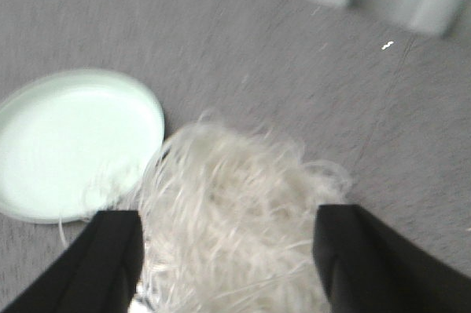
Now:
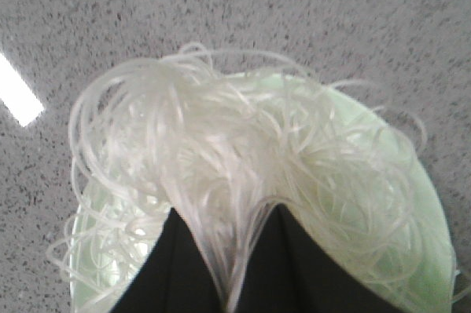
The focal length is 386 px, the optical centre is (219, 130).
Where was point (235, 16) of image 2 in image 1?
[59, 55]
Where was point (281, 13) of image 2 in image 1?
[85, 51]
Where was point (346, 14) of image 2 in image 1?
[118, 47]
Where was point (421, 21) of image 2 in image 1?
[153, 46]
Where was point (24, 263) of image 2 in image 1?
out of view
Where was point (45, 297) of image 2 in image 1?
out of view
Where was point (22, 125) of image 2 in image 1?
out of view
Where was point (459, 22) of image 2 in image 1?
[170, 45]
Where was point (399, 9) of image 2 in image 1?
[143, 43]
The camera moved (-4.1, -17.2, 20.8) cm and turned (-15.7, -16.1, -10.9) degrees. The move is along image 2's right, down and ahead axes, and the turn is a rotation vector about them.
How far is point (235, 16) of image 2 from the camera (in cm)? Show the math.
Match in image 1: (59, 55)
Lens distortion: small
With the camera's turn undone = (59, 55) rotated by (15.7, 16.1, 10.9) degrees = (193, -75)
Shift in y = -75 - 16 = -91 px
Pixels from centre = -75 - 130 = -205 px
Depth = (focal length * move down - pixels from centre * move ahead) / shift = (386 * (-17.2) - (-205) * 20.8) / (-91) = (-6639.2 - (-4264)) / (-91) = -2375.2 / (-91) = 26.1 cm
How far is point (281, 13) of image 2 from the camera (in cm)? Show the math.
Match in image 1: (85, 51)
Lens distortion: small
With the camera's turn undone = (85, 51) rotated by (15.7, 16.1, 10.9) degrees = (219, -77)
Shift in y = -77 - 13 = -90 px
Pixels from centre = -77 - 130 = -207 px
Depth = (focal length * move down - pixels from centre * move ahead) / shift = (386 * (-17.2) - (-207) * 20.8) / (-90) = (-6639.2 - (-4305.6)) / (-90) = -2333.6 / (-90) = 25.9 cm
